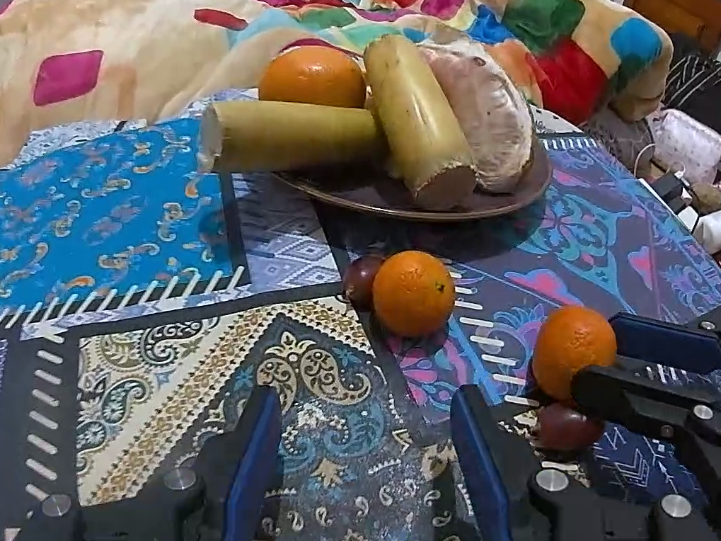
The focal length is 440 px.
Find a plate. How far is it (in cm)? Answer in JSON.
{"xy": [368, 192], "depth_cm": 22.8}
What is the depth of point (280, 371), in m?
0.16
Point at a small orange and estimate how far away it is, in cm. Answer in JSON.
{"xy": [411, 287], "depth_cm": 15.8}
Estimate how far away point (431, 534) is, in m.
0.12
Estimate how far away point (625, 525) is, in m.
0.06
